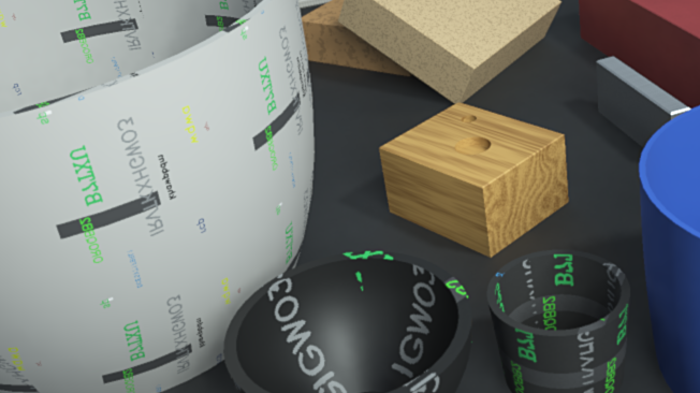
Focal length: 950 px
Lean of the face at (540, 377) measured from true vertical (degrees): 5
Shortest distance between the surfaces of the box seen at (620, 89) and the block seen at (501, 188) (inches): 2.2
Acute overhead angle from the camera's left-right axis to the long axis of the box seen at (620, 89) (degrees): 75
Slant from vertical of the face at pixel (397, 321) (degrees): 29
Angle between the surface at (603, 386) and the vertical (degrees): 5
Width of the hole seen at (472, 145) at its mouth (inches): 0.7
